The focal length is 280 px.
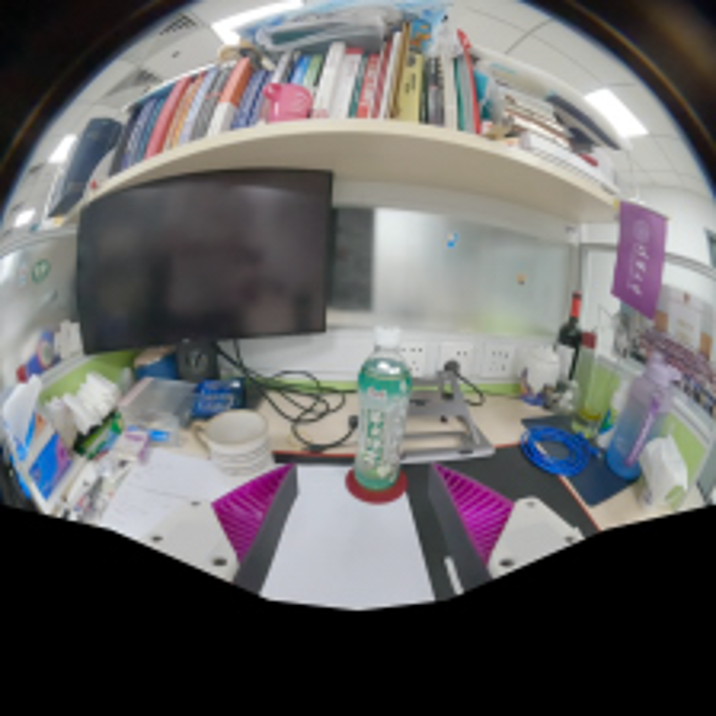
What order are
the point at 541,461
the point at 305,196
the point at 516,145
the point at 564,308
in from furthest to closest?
1. the point at 564,308
2. the point at 305,196
3. the point at 541,461
4. the point at 516,145

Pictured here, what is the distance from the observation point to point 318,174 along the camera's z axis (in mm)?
428

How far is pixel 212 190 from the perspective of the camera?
14.75 inches

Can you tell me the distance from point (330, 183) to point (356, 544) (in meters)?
0.562

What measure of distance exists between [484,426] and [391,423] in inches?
12.01

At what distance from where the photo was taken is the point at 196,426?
33.5cm

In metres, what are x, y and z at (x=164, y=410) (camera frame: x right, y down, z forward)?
(-0.342, 0.095, 0.398)

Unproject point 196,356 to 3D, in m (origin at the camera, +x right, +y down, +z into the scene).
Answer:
(-0.383, -0.001, 0.583)

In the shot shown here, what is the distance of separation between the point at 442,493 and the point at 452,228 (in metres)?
0.575

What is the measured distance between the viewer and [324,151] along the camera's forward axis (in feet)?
1.113

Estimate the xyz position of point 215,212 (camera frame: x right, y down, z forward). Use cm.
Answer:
(-25.0, -25.2, 39.3)

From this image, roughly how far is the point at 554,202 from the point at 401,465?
58.3 cm

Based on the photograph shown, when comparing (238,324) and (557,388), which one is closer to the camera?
(238,324)

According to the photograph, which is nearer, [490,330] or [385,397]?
[385,397]

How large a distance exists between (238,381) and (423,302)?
0.429 meters

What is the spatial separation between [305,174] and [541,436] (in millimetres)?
663

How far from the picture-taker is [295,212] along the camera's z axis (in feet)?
1.455

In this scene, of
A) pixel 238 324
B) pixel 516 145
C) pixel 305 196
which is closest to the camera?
pixel 516 145

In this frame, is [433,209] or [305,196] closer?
[305,196]

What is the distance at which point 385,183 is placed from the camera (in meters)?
0.496

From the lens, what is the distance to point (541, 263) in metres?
0.561

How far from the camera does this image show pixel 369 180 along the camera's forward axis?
49.1 cm

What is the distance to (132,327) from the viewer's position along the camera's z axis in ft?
1.315
